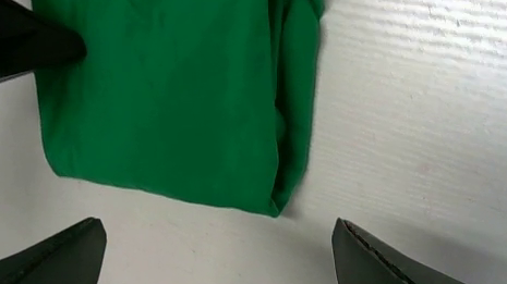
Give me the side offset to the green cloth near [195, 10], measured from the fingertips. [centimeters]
left 1.7 cm
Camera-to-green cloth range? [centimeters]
24.1 cm
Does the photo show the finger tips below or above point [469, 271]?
above
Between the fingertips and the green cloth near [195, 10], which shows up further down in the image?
the fingertips
